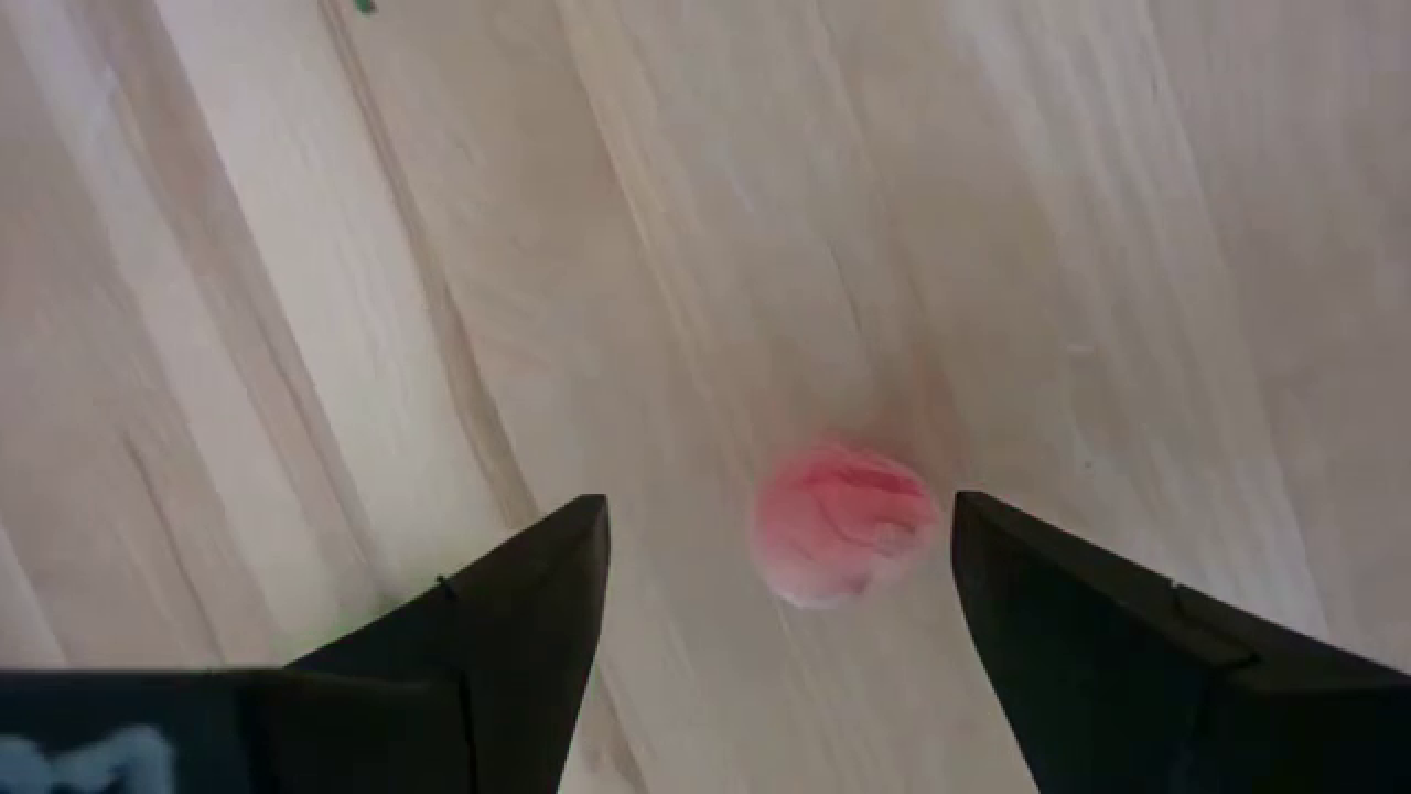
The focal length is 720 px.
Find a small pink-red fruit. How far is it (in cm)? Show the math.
Pixel: (845, 523)
Opposite edges: (792, 455), (877, 579)
Apparent size = √((877 − 792)² + (579 − 455)²) = 150 px
Actual size ≈ 2.6 cm
Distance from the camera = focal length × actual size / apparent size = 720 × 2.6 / 150 = 12.5 cm
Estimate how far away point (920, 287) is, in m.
0.13
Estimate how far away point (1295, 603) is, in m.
0.12
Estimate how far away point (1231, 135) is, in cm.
11.0
